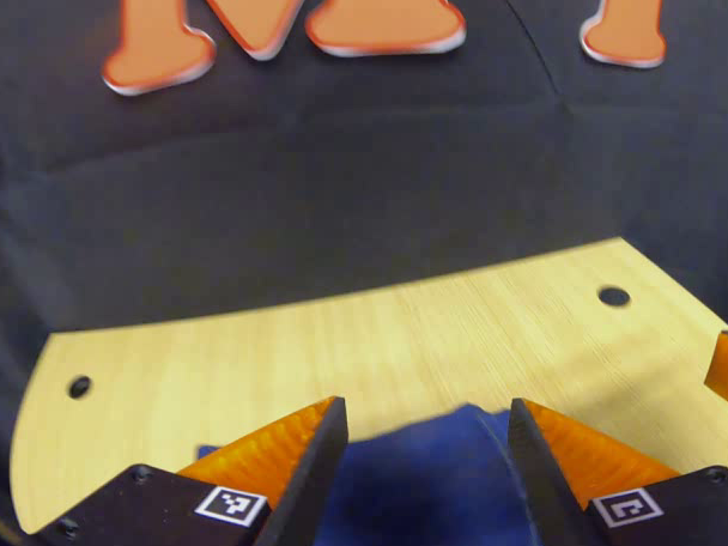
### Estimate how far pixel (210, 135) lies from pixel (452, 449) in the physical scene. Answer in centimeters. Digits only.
36.5

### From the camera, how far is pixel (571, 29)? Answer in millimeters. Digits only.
265

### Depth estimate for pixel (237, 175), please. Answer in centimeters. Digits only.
32.7

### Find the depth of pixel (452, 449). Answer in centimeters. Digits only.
29.2

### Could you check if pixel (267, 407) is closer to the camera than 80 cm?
Yes.

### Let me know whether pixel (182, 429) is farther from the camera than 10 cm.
Yes.

